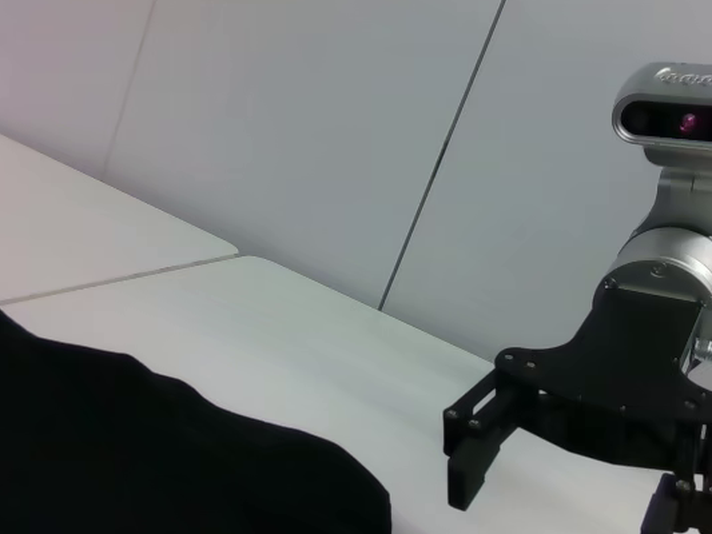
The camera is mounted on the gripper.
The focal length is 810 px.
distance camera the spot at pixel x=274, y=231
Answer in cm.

I'd estimate 95.0 centimetres.

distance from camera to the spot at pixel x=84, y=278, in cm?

Approximately 66.6 centimetres.

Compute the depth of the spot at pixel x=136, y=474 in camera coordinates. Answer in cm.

The depth is 41.6 centimetres.

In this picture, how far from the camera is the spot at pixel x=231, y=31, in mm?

927 millimetres.

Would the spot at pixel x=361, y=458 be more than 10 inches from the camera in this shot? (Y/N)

Y

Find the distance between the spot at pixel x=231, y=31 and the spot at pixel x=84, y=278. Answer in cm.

I'd say 38.8 centimetres.

